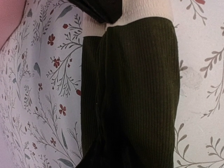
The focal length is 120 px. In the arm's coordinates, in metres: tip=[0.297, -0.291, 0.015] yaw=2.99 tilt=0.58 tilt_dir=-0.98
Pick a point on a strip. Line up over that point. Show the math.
Strip: at (140, 87)
Spot straight below the gripper: (111, 142)
Gap right in the image ~ 0.024 m
Gap up in the image ~ 0.049 m
Image right, in the arm's axes = (cos(yaw), sin(yaw)) = (cos(2.99), sin(2.99)) = (-0.989, 0.151)
Image up, in the arm's axes = (-sin(yaw), cos(yaw)) = (-0.151, -0.989)
Move = gap right * image right + gap up * image up = 0.024 * (-0.989, 0.151) + 0.049 * (-0.151, -0.989) = (-0.031, -0.045) m
Target = tip + move = (0.297, -0.291) + (-0.031, -0.045) = (0.266, -0.336) m
Length of the move = sqrt((-0.031)**2 + (-0.045)**2) = 0.055 m
Lined up already (within 0.02 m)? 0.055 >= 0.02, so no
